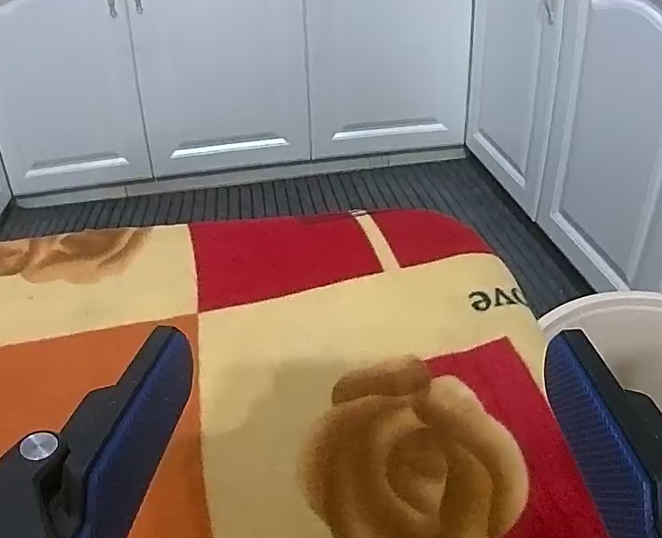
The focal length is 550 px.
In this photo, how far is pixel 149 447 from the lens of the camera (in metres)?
0.095

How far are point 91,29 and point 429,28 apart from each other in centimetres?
89.6

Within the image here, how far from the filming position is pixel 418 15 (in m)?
1.332

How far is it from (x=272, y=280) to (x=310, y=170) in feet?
4.028

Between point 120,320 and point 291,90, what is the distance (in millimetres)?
1187

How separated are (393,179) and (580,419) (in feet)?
4.830

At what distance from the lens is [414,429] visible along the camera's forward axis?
0.874 feet

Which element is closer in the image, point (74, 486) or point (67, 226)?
point (74, 486)

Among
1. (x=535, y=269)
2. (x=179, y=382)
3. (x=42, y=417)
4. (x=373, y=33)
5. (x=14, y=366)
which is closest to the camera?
(x=179, y=382)

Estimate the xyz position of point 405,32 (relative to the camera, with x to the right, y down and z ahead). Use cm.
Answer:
(19.4, -62.5, 135.7)

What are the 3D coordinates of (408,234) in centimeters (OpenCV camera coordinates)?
(5.7, -2.5, 40.3)

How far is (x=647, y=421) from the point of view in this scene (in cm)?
8.0

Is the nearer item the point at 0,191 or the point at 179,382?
the point at 179,382

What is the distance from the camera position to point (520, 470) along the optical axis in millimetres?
240

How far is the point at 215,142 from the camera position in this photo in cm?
146.3

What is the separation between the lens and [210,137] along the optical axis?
1453 millimetres

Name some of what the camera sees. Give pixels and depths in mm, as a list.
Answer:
- blanket-covered bench [286, 332]: 327 mm

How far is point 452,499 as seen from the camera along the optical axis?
233 mm
